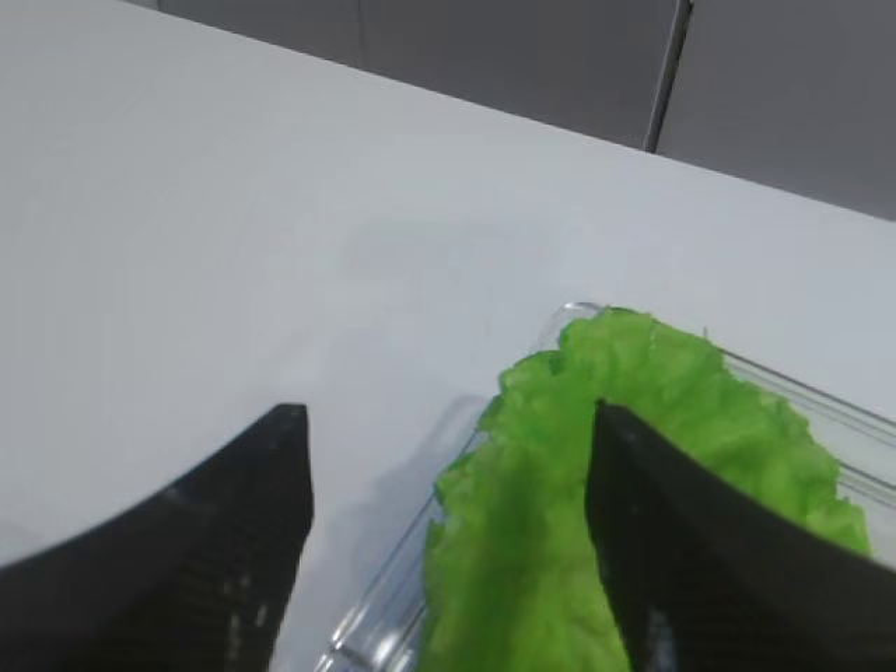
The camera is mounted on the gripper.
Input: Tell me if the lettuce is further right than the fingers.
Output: Yes
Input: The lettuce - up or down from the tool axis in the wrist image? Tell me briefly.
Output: Camera frame says down.
